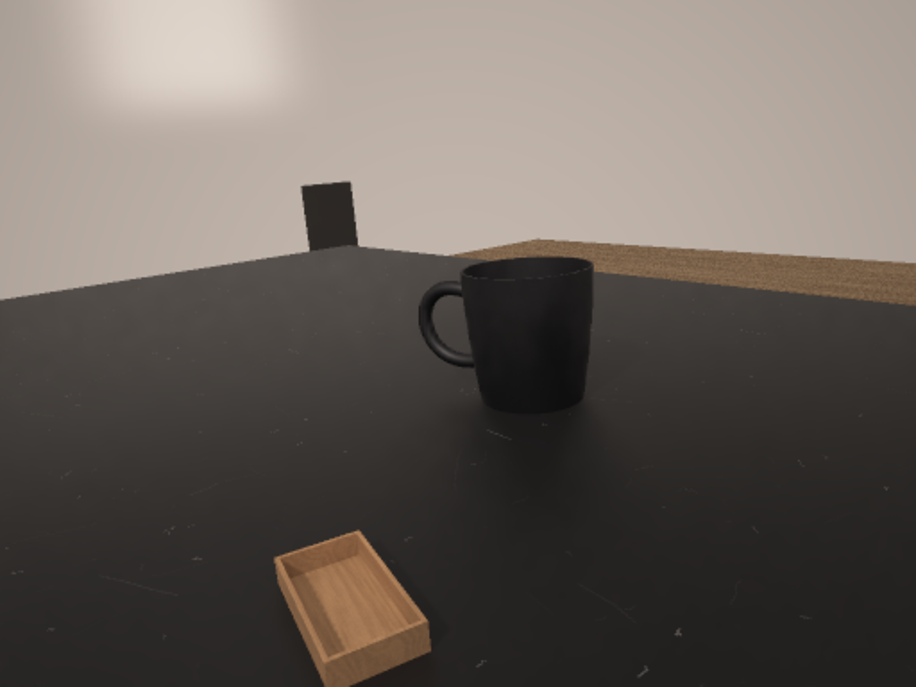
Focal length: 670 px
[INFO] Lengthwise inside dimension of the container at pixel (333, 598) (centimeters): 6.2 cm
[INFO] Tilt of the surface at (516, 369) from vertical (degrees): 7 deg
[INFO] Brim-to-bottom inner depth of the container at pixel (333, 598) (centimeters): 1.0 cm
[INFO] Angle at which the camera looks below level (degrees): 15 deg
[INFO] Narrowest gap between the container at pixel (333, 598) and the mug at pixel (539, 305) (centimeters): 15.7 cm
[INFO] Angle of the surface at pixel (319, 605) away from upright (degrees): 90 deg
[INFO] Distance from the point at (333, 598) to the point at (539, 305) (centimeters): 19.9 cm
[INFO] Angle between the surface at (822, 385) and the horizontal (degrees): 0 deg
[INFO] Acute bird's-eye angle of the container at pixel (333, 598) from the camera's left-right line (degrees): 62 deg
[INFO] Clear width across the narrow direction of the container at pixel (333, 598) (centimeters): 3.1 cm
